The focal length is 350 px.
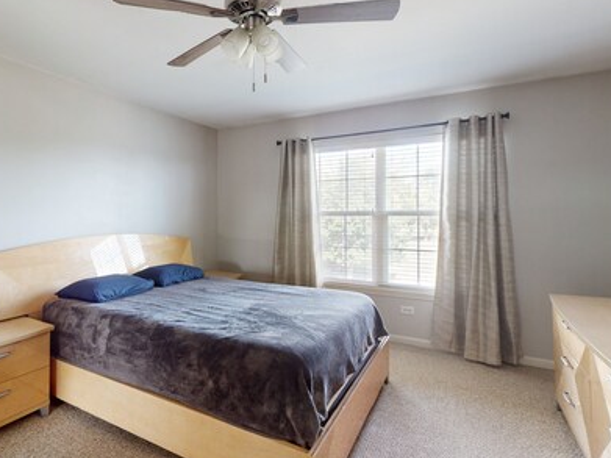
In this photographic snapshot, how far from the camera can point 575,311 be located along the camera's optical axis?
2.57m

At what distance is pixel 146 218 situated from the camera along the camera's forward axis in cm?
357

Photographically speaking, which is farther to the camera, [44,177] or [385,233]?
[385,233]

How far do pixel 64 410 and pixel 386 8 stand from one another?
3.01 meters

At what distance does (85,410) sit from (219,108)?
3.04m

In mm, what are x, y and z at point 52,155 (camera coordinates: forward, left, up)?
(2543, 2112, 612)

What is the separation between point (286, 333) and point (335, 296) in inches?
41.1

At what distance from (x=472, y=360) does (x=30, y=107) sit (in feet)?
14.2

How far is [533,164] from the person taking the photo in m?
3.59

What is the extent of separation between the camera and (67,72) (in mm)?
2492

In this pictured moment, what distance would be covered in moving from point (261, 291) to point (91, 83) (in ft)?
7.75

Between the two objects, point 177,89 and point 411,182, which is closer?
point 177,89

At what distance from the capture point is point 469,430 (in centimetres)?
252

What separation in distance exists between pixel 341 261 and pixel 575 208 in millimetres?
2027

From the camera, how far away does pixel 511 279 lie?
11.8ft

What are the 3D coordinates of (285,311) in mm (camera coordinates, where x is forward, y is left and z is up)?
(2399, 169, -544)

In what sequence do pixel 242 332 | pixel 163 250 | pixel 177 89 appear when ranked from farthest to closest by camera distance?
pixel 163 250 → pixel 177 89 → pixel 242 332

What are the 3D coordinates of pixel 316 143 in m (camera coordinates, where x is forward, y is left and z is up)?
(4.21, -0.07, 1.01)

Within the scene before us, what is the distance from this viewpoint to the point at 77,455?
1.80 m

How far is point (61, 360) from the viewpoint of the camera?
7.11ft

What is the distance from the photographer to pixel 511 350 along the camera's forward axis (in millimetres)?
3595

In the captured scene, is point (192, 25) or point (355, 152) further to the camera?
point (355, 152)

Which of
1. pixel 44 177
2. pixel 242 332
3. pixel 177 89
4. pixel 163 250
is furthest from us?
pixel 163 250
